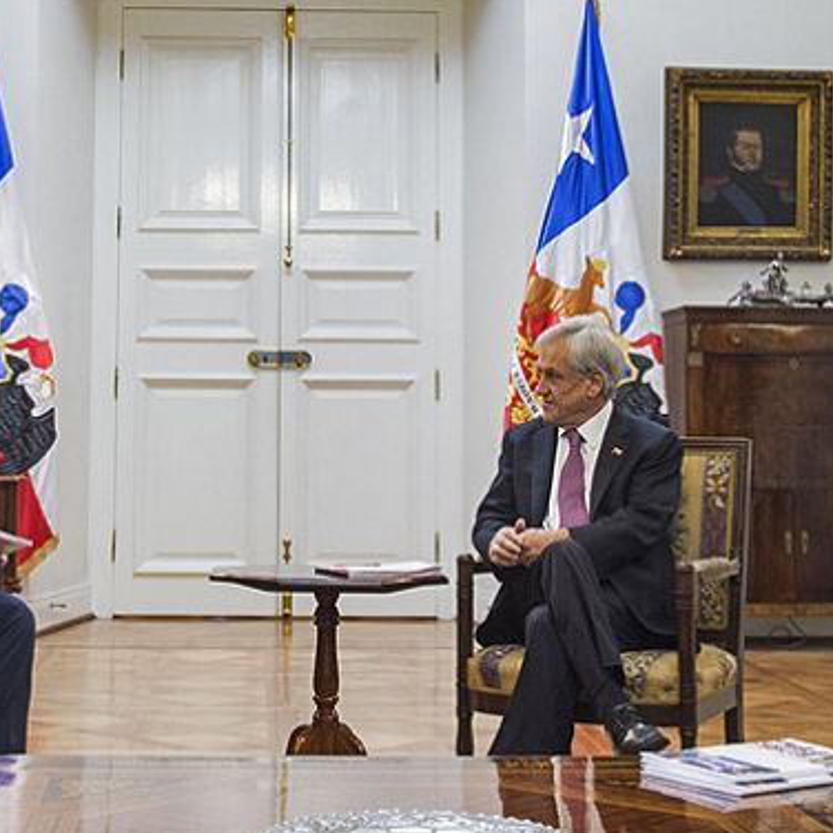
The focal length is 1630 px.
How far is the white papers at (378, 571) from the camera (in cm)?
391.6
